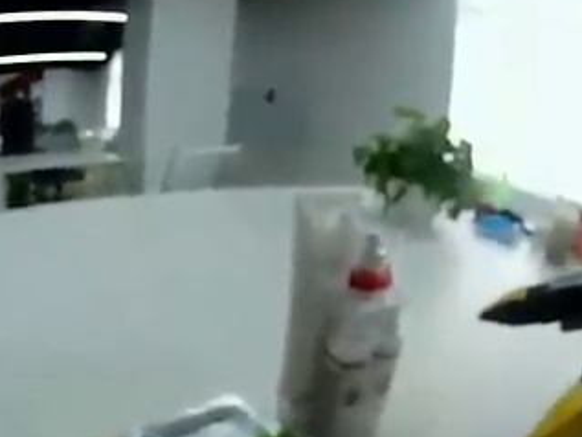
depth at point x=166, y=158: 2.9 m
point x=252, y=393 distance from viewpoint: 0.3 m
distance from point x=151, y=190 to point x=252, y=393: 2.8 m
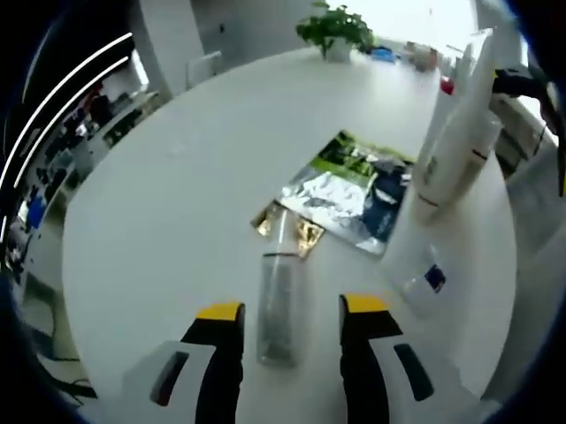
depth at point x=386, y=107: 0.3 m
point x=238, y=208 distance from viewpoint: 0.2 m
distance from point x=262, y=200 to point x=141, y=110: 3.3 m
